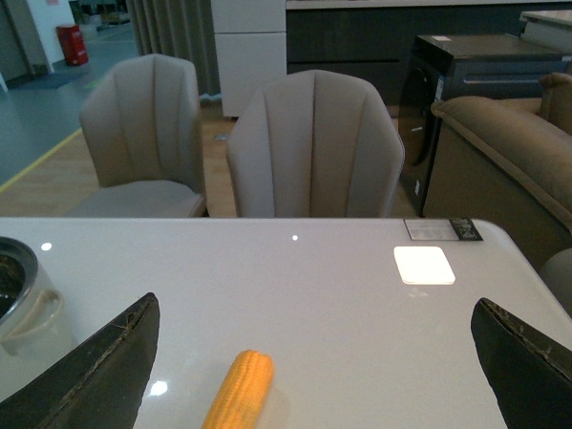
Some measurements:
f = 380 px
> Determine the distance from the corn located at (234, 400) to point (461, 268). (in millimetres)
463 mm
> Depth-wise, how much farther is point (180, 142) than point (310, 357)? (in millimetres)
814 mm
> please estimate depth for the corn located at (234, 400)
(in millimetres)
380 mm
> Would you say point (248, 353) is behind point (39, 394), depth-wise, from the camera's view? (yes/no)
yes
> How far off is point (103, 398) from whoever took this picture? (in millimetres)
73 mm
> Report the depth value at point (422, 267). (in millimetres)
659 mm
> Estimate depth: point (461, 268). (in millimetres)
657 mm
